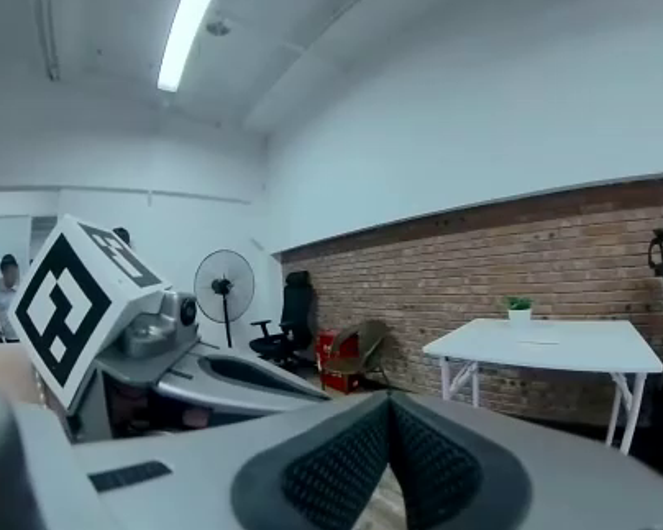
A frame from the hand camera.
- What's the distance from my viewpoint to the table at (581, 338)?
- 0.61 m
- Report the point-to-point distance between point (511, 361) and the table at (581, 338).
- 0.36 m
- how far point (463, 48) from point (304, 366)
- 3.36 m
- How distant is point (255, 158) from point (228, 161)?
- 0.40 m
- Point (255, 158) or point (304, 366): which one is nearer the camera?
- point (304, 366)
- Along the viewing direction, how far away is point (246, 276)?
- 3.04 m
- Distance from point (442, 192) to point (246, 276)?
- 2.43 m
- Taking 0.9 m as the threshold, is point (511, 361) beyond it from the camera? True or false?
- false
